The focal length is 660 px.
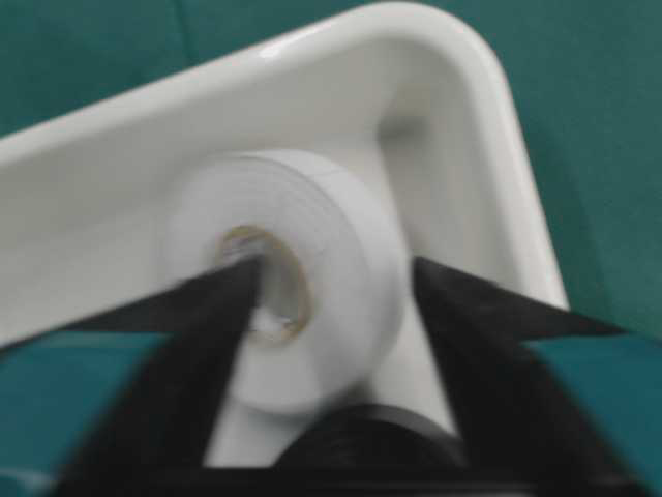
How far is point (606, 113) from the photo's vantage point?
191 millimetres

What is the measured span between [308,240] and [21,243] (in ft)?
0.40

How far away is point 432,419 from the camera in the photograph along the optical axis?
20.3 cm

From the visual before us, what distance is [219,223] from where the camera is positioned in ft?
0.66

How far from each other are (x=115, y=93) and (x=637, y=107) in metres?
0.17

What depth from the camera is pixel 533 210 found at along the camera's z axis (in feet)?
0.52

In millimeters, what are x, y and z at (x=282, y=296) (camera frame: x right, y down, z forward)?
(-11, 15, 195)

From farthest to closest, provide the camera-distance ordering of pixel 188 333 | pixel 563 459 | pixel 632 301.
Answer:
1. pixel 632 301
2. pixel 188 333
3. pixel 563 459

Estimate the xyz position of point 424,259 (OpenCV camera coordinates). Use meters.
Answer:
(0.027, 0.004, 0.173)

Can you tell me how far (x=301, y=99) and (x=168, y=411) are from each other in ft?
0.36

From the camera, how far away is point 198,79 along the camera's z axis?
17.3cm

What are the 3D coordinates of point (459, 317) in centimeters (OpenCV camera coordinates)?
(2.8, 1.5, 13.3)

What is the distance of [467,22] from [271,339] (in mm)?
114

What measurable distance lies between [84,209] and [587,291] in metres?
0.17

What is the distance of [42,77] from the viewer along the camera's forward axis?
24.9 cm

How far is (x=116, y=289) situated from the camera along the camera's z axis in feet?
0.76

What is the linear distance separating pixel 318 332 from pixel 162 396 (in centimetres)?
9.9

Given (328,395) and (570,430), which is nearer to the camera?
(570,430)

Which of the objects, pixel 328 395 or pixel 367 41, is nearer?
pixel 367 41

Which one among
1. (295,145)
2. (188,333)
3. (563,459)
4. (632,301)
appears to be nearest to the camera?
(563,459)

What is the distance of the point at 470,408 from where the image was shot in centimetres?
13.1

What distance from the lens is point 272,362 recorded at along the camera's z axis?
0.20 meters
